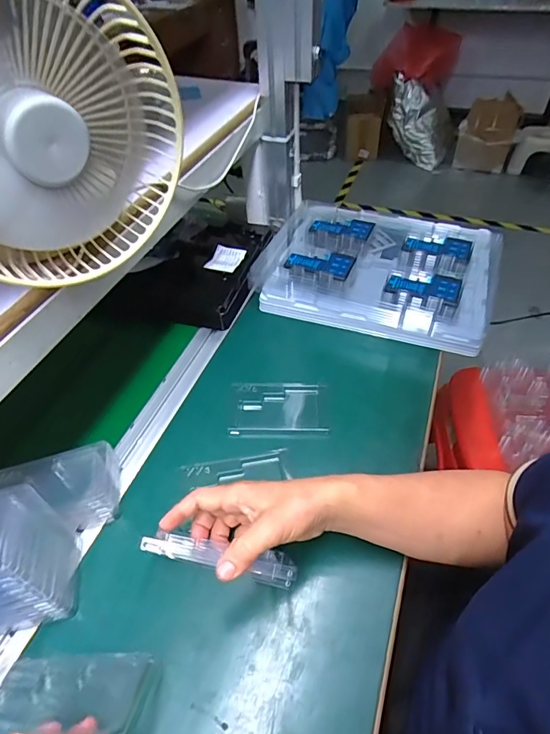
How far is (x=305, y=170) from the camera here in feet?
8.610

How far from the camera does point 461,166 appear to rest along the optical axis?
2.218 metres

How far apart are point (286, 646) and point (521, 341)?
0.833m

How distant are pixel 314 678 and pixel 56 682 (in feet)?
0.675

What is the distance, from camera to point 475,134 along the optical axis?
2039 millimetres

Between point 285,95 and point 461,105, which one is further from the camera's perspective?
point 461,105

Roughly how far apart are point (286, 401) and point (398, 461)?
150 millimetres

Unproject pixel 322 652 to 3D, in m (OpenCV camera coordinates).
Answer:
(0.040, 0.245, 0.377)

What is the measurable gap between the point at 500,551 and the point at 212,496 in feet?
0.872

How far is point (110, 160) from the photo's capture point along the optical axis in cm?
36.5

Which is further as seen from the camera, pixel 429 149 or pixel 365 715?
pixel 429 149

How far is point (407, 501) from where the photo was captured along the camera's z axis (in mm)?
393

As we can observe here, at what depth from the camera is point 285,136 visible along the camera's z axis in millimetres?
694

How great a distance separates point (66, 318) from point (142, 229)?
10.8cm

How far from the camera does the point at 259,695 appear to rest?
1.170ft

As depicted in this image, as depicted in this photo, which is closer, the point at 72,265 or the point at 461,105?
the point at 72,265

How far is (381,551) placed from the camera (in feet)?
1.383

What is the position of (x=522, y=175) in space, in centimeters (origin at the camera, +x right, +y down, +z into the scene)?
(120.3, -93.1, 213.7)

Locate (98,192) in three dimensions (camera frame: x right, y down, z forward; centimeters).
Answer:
(-14.8, -14.7, 37.0)

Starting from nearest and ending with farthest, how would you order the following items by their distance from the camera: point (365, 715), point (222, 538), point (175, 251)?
point (365, 715) → point (222, 538) → point (175, 251)

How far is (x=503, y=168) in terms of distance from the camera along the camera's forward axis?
2094mm

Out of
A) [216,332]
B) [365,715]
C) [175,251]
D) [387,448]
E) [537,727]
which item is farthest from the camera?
[175,251]

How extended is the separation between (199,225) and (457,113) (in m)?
2.218
